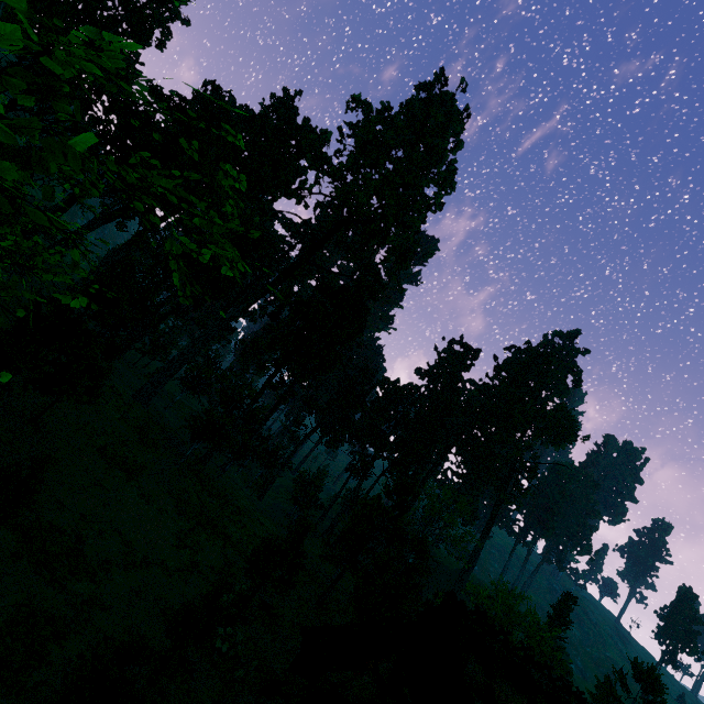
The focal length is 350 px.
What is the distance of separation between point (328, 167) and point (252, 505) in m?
37.6

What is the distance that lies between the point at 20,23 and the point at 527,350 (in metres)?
62.0

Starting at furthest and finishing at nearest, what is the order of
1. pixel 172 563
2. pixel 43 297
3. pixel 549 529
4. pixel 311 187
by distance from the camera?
pixel 549 529, pixel 311 187, pixel 172 563, pixel 43 297

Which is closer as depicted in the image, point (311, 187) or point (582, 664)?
point (311, 187)

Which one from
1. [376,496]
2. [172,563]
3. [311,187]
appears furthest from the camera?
[311,187]

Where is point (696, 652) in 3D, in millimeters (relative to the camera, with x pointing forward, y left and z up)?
(68938, -67537, -58920)

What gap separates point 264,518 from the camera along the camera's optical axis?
3753 cm

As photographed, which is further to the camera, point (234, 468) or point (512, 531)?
point (512, 531)

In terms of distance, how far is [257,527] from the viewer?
31.2m

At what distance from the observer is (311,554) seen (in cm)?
3756

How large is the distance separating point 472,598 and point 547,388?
2203 inches

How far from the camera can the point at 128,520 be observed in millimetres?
18656

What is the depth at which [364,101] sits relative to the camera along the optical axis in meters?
35.5

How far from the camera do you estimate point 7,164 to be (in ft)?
14.0

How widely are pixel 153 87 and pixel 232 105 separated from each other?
2807 centimetres

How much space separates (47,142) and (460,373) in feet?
196

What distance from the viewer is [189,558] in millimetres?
19953

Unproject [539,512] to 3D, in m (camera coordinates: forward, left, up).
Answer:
(79.06, -42.13, -35.95)

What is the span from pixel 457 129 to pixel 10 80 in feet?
182

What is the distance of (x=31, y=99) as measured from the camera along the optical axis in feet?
7.06

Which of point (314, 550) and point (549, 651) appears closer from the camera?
point (549, 651)

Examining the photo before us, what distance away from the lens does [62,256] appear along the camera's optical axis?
56.8 meters

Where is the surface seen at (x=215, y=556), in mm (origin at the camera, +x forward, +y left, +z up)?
(22297, 8675, -12925)
